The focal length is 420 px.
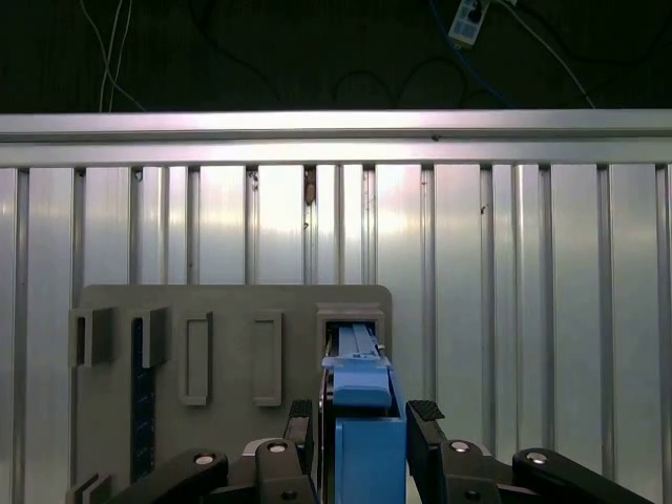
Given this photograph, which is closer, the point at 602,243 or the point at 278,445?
the point at 278,445

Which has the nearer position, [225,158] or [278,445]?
[278,445]

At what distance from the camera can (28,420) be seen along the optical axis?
0.281 metres

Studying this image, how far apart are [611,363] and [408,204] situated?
0.175 meters

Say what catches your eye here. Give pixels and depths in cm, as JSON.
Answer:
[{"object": "blue bracket", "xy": [362, 452], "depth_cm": 12.0}]

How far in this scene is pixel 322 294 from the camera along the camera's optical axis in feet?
0.899

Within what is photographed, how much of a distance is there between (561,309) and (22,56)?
4.838 feet

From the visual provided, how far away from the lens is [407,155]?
0.284 m

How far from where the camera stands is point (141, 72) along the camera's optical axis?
1.140 metres

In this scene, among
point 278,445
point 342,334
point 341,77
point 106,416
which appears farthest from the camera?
point 341,77

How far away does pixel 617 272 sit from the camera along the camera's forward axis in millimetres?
281

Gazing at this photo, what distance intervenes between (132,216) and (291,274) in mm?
118

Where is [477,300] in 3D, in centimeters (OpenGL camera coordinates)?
(9.7, -3.0, -28.1)

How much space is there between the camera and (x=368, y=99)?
112.2 centimetres

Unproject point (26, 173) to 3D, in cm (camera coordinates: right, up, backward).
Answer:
(-21.6, 5.9, -29.0)

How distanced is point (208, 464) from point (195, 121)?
24.2 centimetres

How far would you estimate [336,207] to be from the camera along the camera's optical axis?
0.935 ft

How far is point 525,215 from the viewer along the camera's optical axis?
0.929ft
